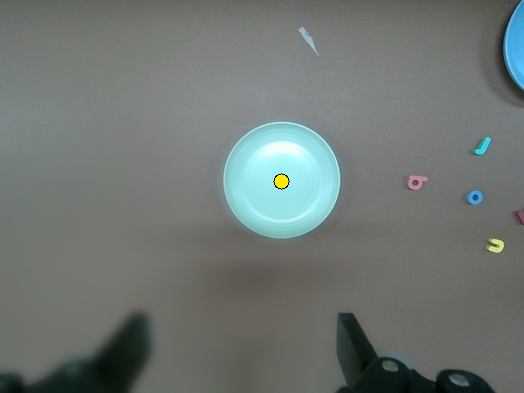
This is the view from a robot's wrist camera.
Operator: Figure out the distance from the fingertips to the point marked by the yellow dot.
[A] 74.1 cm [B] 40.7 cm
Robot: [B]
